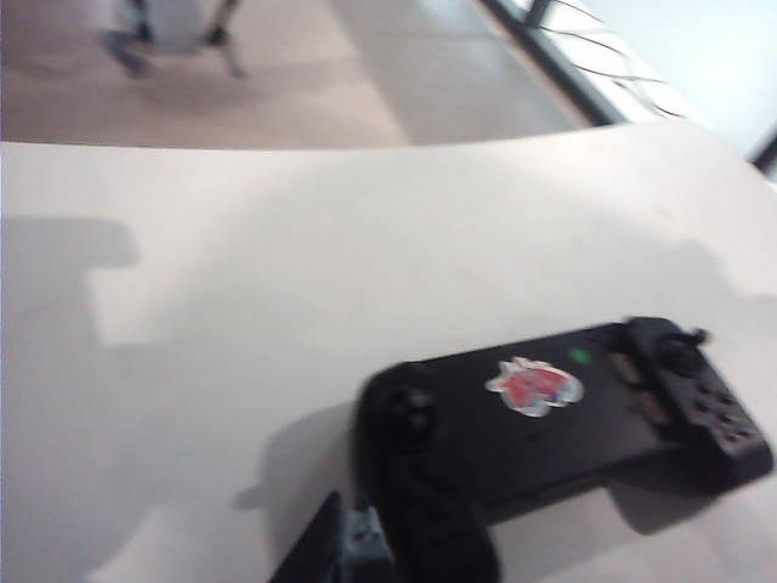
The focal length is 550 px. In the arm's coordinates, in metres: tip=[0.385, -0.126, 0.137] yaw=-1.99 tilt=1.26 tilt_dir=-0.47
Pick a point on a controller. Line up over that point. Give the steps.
Controller: pixel (470, 437)
Going straight down, the gripper lands: below the picture
Offset right in the picture: about 0.065 m
Offset up in the picture: about 0.092 m
Picture right, in the arm's axes = (cos(yaw), sin(yaw)) = (cos(-1.99), sin(-1.99)) = (-0.407, -0.913)
Picture up, in the arm's axes = (-sin(yaw), cos(yaw)) = (0.913, -0.407)
Move = offset right * picture right + offset up * picture up = 0.065 * (-0.407, -0.913) + 0.092 * (0.913, -0.407) = (0.058, -0.097) m
New position = tip + move = (0.385, -0.126) + (0.058, -0.097) = (0.443, -0.223) m
Length of the move = sqrt(0.058^2 + (-0.097)^2) = 0.113 m
Lined up before moving (within 0.02 m)? 0.113 >= 0.02, so no
